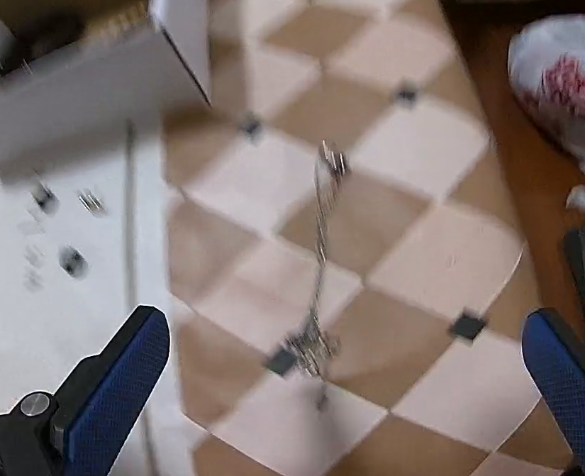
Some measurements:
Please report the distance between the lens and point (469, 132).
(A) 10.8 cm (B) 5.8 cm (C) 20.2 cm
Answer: (C)
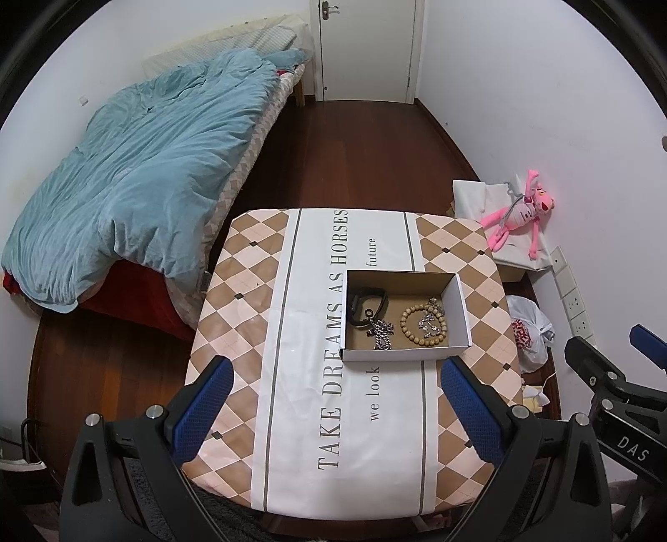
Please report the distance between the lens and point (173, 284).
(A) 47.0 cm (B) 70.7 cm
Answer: (A)
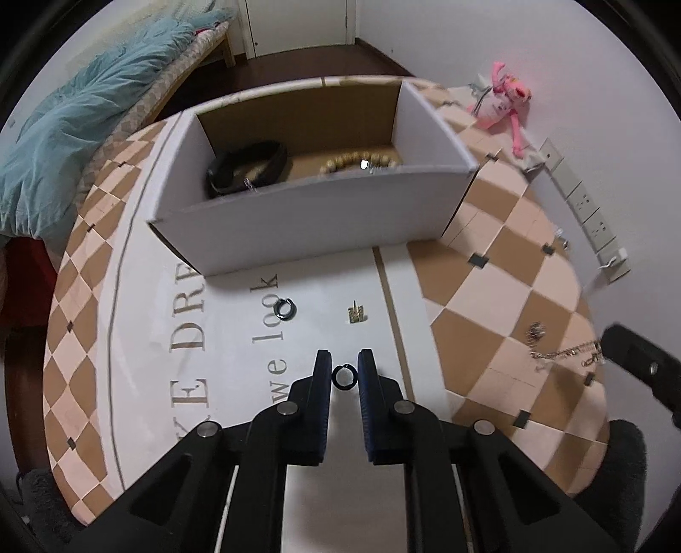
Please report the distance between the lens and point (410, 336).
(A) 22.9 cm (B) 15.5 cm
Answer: (B)
